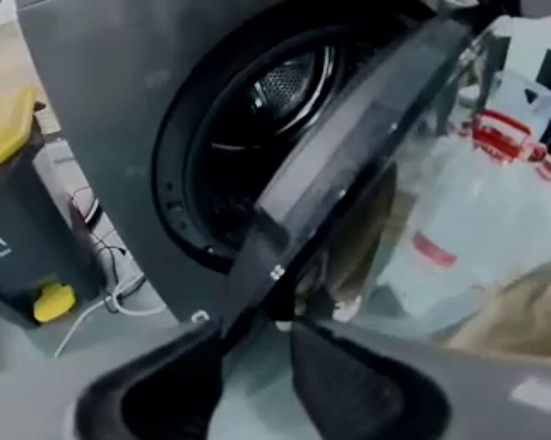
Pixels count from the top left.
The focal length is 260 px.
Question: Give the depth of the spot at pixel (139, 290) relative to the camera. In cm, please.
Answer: Approx. 66.2 cm.

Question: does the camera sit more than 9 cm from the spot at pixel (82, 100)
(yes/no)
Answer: Yes.

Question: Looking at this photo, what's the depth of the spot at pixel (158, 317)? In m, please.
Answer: Approx. 0.633 m.

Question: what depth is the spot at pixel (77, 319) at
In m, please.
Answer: Approx. 0.590 m.

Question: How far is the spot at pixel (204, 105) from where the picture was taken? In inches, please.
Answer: Approx. 8.3 in.

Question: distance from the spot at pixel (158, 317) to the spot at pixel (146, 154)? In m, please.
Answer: Approx. 0.558 m.

